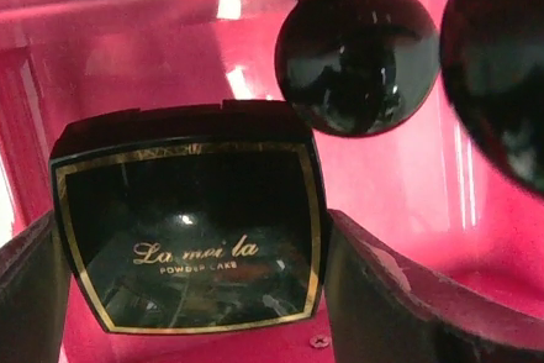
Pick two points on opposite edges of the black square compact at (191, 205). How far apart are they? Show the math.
Physical size ≈ 5.9 cm
Edges: (182, 108), (203, 333)
Apparent size = sqrt((203 - 182)^2 + (333 - 108)^2) = 226 px
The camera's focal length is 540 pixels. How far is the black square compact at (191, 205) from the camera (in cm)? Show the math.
Distance from the camera = focal length * physical size / apparent size = 540 * 5.9 / 226 = 14.1 cm
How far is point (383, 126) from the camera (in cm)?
10.1
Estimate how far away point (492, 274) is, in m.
0.206
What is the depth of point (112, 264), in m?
0.133
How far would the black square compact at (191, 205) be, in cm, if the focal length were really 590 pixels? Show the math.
Distance from the camera = focal length * physical size / apparent size = 590 * 5.9 / 226 = 15.4 cm
